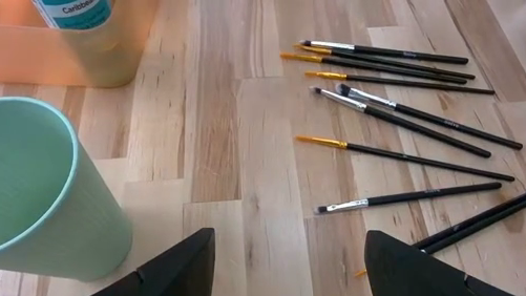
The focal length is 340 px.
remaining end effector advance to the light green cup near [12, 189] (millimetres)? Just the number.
89
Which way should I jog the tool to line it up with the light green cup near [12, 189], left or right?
left
